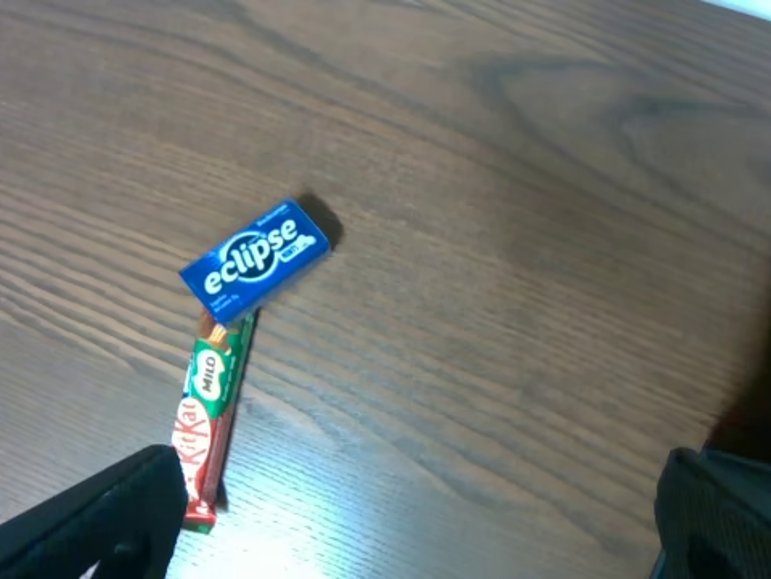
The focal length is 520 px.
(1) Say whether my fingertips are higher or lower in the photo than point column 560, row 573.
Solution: The fingertips are higher in the photo.
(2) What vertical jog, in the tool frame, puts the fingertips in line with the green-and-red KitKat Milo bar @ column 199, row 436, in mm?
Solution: The gripper should go 131 mm down.
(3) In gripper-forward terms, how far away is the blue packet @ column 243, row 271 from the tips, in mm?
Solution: Still 195 mm.
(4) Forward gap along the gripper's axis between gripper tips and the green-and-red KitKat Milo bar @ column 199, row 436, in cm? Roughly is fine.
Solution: 16 cm forward.
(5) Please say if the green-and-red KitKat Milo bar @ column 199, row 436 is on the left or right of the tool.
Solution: Pretty sure it's left.
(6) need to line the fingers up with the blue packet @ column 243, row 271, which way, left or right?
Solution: Pretty sure it's left.
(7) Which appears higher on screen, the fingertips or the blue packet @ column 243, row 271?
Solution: The blue packet @ column 243, row 271 is higher in the photo.
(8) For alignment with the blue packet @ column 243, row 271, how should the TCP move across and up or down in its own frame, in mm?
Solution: Shift 96 mm left and 46 mm down.
